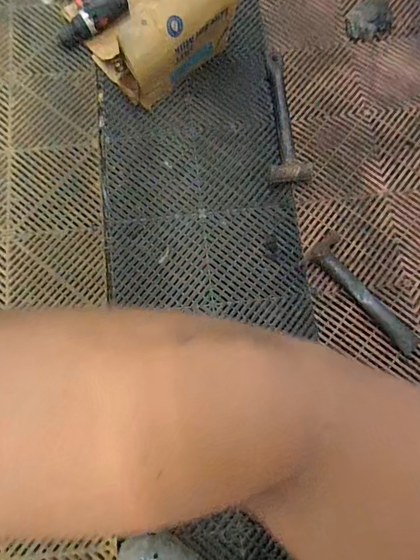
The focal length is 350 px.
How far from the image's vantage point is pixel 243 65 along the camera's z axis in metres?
0.83

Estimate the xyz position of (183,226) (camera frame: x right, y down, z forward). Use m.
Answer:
(-0.056, -0.114, 0.745)

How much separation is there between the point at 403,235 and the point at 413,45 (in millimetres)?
488

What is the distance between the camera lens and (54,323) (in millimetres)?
688

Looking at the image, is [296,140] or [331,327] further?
[296,140]

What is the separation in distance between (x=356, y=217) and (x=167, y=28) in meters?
0.53

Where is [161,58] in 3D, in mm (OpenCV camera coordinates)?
(-95, -429, 676)

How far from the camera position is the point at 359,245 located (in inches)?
28.95

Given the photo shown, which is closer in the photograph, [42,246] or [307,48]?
[42,246]

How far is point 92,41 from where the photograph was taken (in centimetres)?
81.4

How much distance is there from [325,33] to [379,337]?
72.2cm

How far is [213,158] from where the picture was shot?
77.8 cm

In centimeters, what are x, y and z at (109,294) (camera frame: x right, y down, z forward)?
(-20.5, 2.9, 71.4)

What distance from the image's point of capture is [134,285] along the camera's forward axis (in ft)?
2.35

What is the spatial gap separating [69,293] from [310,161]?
58.3 cm

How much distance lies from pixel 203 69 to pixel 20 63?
429 millimetres

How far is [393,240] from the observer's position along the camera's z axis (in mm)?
741

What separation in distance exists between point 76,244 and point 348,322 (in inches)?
22.88

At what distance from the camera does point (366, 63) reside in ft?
2.74

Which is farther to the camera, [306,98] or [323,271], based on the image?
[306,98]

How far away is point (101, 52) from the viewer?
0.81 meters
